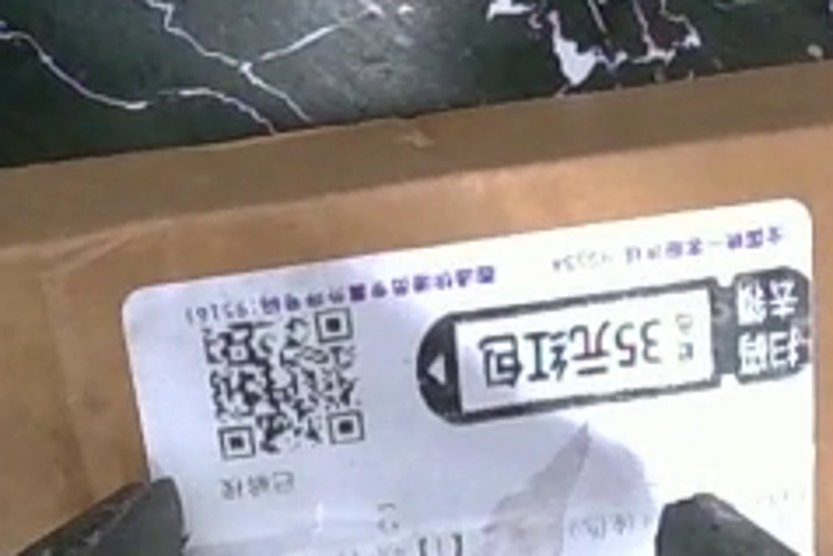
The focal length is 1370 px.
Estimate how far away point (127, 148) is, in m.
0.206
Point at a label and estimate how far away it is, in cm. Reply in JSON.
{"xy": [425, 452], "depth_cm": 14.8}
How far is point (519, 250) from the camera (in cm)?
14.4
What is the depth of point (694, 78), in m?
0.217
